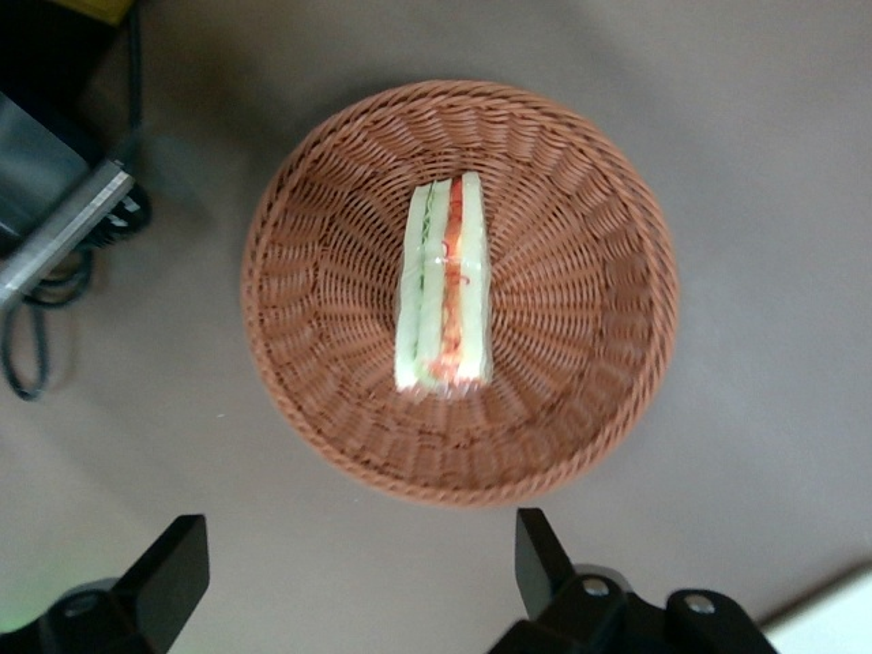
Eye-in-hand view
The basket at pixel <585, 341> width? 28.9 centimeters
How long would a straight line from the basket at pixel <585, 341> to the sandwich at pixel <446, 289> be? 13.6 centimeters
